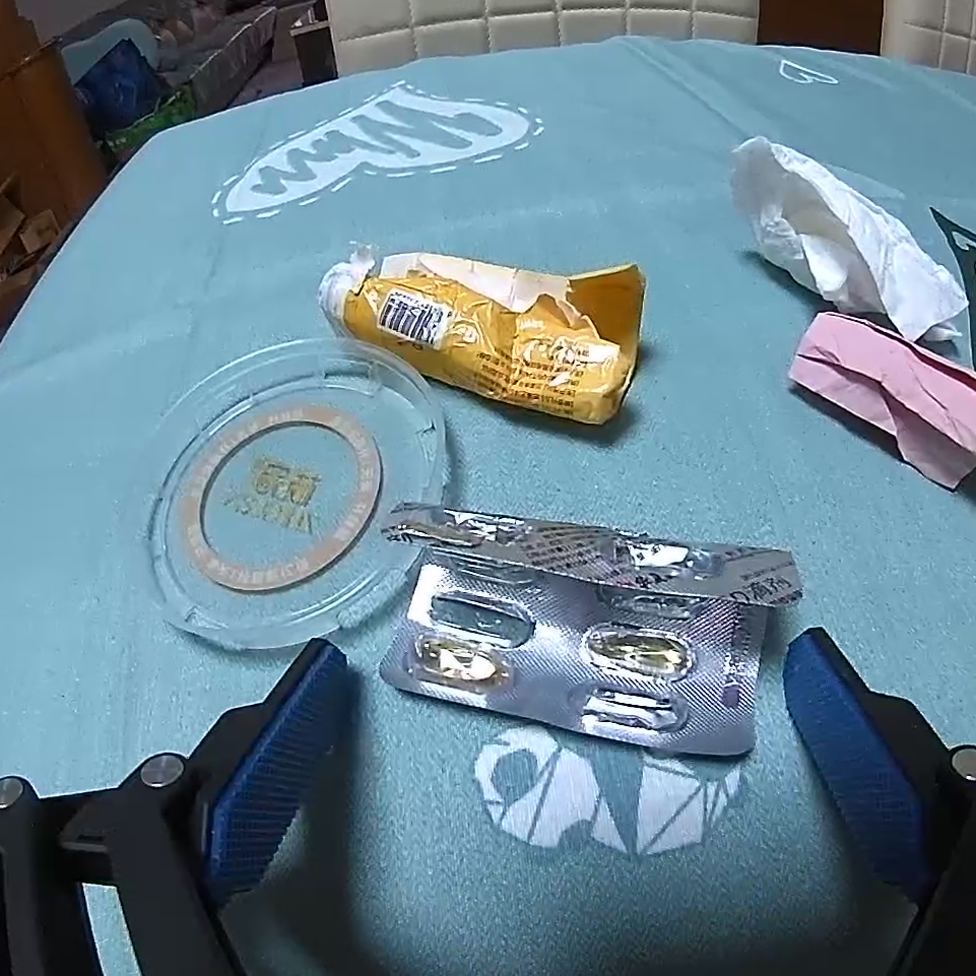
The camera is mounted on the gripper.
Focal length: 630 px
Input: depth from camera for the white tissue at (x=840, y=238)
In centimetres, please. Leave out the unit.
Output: 15.3
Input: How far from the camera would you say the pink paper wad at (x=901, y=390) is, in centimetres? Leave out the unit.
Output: 13.8
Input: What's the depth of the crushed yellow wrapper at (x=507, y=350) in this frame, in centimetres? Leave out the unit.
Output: 15.0
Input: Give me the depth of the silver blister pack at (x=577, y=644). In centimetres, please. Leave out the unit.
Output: 12.0
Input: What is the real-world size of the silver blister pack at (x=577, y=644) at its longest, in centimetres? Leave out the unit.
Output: 7.3
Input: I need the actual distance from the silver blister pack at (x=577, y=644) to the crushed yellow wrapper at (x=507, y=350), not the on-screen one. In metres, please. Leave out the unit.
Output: 0.072
